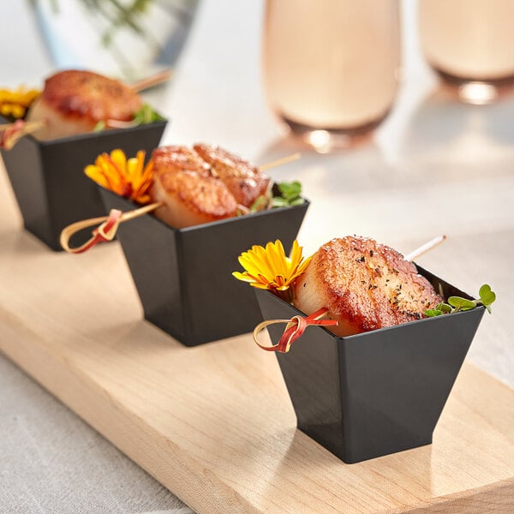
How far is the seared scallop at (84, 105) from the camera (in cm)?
84.3
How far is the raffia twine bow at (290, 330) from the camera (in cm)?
67.1
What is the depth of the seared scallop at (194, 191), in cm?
75.7
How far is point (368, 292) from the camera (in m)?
0.685
